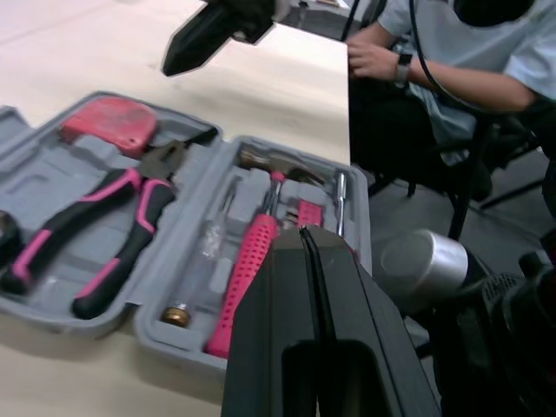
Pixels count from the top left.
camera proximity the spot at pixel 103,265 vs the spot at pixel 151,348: the spot at pixel 151,348
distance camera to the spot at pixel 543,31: 73.9 cm
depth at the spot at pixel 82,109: 26.8 cm
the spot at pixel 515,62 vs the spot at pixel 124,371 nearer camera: the spot at pixel 124,371
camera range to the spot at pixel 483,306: 26.7 cm
